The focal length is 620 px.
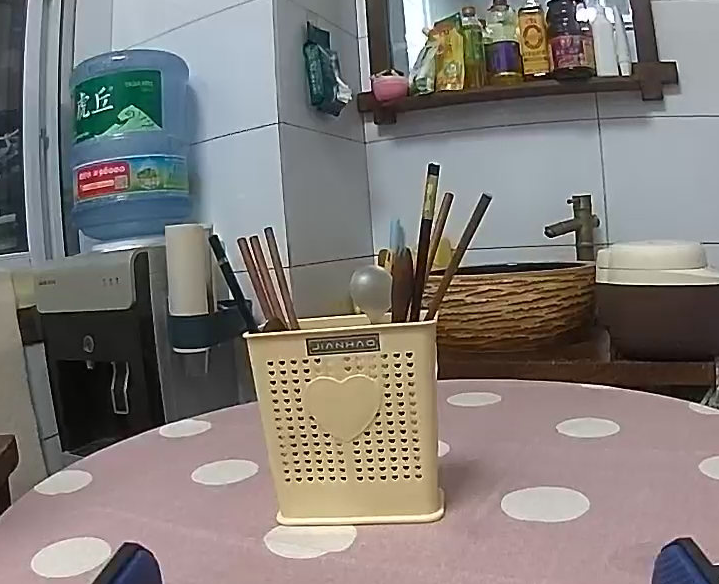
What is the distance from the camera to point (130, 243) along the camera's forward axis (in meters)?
1.158

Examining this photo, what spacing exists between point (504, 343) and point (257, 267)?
651 mm

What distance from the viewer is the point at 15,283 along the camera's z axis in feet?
3.837

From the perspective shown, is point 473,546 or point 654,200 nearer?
point 473,546

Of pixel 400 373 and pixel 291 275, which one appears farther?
pixel 291 275

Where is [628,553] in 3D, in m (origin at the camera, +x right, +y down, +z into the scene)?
(0.177, 0.170, 0.352)

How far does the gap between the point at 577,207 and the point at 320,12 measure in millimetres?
757

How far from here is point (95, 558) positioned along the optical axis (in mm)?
414

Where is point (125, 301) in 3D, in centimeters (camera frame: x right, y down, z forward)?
(-42.4, 0.9, 106.1)

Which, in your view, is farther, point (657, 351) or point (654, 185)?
point (654, 185)

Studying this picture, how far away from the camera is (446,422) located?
698 mm

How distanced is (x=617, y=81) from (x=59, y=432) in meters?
1.434

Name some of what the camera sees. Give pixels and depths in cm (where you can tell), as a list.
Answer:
- cream utensil holder [351,421]: 44.3 cm
- spoon [373,291]

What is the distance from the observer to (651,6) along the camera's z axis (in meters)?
1.211

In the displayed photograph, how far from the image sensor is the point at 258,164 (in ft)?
4.098

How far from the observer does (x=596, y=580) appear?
1.070 feet

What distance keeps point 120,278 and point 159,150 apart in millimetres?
275

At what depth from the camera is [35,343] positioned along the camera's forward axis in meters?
1.191
